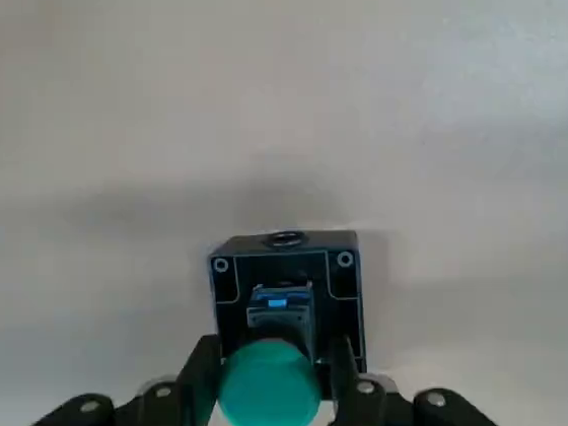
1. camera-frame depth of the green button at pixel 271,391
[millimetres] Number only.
133
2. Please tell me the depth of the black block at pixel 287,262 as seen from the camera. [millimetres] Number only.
180
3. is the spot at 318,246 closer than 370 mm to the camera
yes
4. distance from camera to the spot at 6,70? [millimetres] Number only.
222
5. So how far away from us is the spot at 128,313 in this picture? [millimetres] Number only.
237
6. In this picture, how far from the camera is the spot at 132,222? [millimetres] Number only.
226
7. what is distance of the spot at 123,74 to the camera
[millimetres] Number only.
211
